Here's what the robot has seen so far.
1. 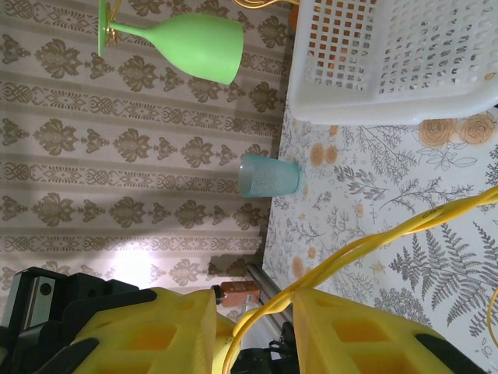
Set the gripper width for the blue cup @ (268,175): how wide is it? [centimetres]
6.8
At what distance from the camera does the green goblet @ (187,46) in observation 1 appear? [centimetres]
37.0
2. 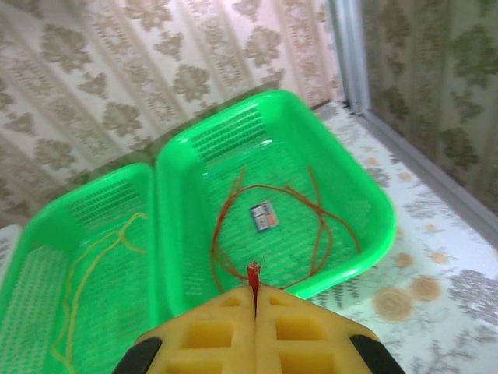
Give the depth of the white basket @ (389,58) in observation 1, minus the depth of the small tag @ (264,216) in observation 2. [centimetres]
-10.9
